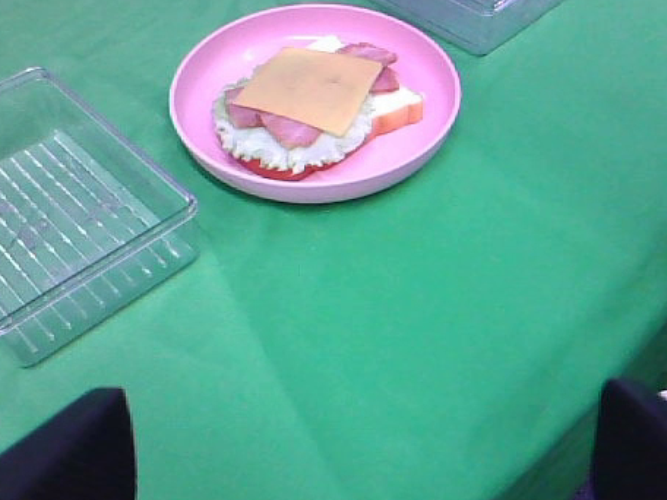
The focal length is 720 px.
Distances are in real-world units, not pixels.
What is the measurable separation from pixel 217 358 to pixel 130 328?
5.7 centimetres

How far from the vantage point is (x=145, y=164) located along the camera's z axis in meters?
0.46

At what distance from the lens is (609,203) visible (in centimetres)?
48.6

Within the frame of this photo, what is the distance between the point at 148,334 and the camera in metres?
0.43

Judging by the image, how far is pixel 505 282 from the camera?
0.45m

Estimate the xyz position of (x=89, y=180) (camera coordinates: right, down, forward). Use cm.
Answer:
(-17.0, -4.9, 51.3)

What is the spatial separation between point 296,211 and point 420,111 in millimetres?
124

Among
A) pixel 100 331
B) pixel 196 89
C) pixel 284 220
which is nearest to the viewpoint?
pixel 100 331

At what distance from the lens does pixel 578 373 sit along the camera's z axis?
16.18 inches

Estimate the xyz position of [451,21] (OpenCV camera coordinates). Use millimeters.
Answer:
(98, -190, 596)

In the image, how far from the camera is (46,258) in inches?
18.44

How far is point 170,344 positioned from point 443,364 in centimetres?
15.9

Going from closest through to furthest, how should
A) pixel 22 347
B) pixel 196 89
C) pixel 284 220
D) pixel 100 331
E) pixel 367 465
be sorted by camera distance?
pixel 367 465 < pixel 22 347 < pixel 100 331 < pixel 284 220 < pixel 196 89

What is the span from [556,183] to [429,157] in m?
0.09

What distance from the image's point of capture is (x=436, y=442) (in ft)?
1.25

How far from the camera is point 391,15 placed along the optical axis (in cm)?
63.8

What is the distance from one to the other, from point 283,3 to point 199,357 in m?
0.37

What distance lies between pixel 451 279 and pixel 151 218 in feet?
0.66

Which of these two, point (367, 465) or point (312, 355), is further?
point (312, 355)

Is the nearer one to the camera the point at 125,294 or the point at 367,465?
the point at 367,465

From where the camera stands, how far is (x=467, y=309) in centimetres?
43.4

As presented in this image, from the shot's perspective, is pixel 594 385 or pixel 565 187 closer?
pixel 594 385

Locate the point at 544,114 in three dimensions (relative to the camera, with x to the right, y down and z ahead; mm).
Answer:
(161, -103, 546)
